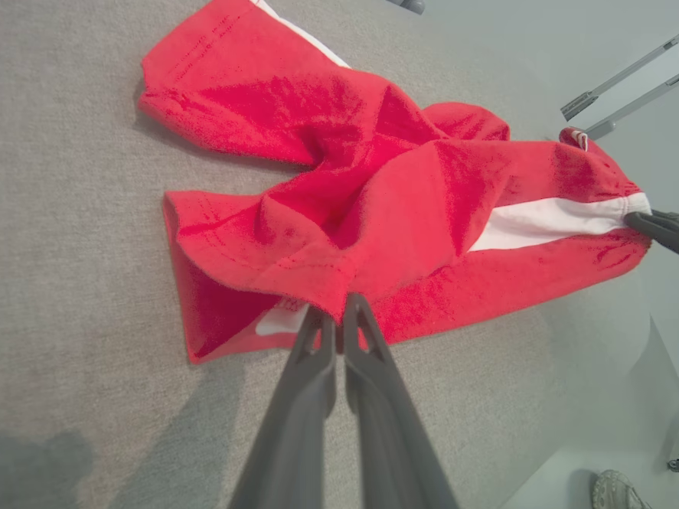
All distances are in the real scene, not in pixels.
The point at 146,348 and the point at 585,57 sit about 57.6 inches from each other.
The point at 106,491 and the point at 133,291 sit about 2.8 inches from each other.
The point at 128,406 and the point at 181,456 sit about 1.1 inches from each other.
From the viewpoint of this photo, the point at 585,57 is 45.1 inches away.
